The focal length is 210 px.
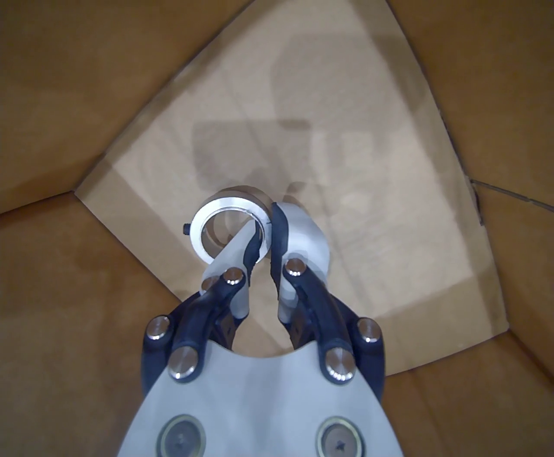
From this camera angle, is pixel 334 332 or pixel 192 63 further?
pixel 192 63

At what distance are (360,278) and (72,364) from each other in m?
0.18

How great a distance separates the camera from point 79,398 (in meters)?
0.09

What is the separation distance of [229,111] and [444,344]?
24.6 centimetres

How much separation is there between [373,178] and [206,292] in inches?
4.21

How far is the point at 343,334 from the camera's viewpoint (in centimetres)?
6.4

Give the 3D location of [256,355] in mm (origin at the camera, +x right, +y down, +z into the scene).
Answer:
(-12, 125, 187)

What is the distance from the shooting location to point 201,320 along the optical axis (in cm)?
6.9

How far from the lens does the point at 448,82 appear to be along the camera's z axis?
0.08 m

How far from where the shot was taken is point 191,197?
0.13 meters

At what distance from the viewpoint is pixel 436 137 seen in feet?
0.35

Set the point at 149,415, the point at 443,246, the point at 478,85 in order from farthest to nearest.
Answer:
the point at 443,246 > the point at 478,85 > the point at 149,415

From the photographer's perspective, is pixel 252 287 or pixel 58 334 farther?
pixel 252 287

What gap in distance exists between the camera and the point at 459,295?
14.3cm

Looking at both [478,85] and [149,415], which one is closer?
[149,415]

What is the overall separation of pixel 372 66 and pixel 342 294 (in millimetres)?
142

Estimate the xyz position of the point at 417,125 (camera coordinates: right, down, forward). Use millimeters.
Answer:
(79, -51, 104)

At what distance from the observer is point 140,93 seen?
99 millimetres

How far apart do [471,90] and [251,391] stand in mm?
130

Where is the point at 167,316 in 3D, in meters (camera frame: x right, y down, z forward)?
(-0.037, 0.035, 0.074)

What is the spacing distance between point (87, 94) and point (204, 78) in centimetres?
5.5

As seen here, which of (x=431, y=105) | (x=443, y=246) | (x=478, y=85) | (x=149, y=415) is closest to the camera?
(x=149, y=415)

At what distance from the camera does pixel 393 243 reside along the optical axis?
132 mm
